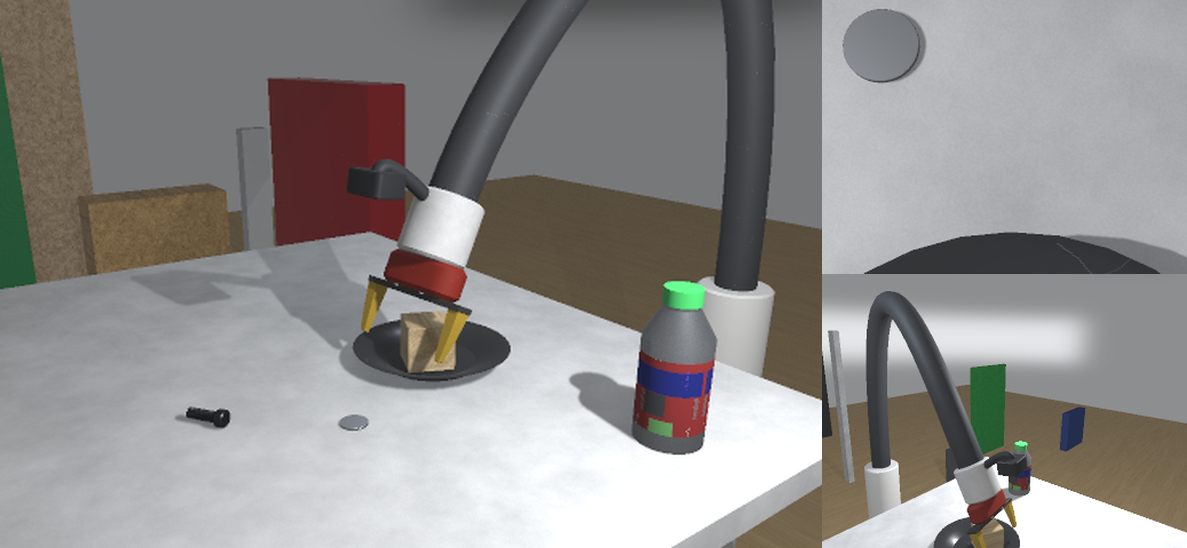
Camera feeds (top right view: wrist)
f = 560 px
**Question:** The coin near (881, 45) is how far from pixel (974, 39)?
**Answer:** approx. 1.2 inches

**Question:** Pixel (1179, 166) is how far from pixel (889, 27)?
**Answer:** approx. 4.1 inches

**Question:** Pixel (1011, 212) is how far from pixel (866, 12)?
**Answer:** approx. 3.2 inches

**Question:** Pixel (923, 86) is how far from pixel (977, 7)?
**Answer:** approx. 1.3 inches

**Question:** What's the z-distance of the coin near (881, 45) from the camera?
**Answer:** approx. 7.3 inches

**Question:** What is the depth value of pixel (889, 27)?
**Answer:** approx. 7.4 inches

